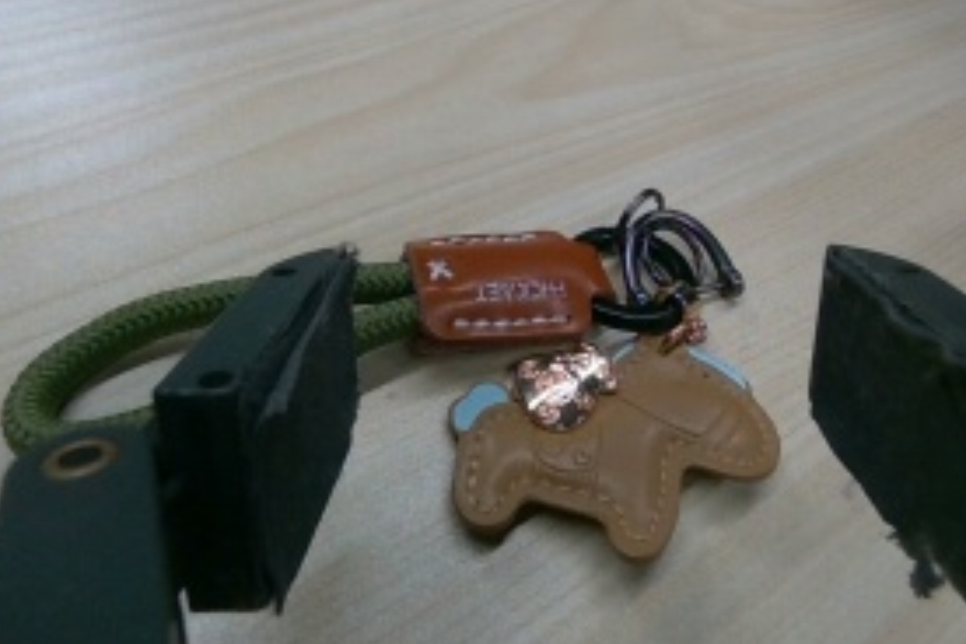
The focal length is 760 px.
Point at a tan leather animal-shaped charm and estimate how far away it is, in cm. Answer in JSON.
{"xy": [666, 418], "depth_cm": 13.4}
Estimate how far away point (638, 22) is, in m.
0.223
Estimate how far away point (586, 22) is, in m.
0.219
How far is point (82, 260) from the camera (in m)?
0.143
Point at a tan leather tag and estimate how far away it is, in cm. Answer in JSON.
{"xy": [505, 285], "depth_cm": 13.9}
